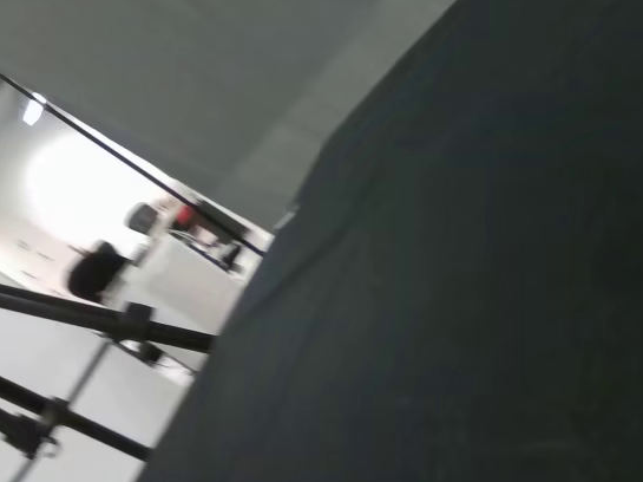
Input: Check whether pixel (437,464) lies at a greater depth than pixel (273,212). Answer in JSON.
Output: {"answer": false}
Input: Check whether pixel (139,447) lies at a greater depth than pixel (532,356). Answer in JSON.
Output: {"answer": true}
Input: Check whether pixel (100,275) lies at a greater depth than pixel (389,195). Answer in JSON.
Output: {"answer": true}
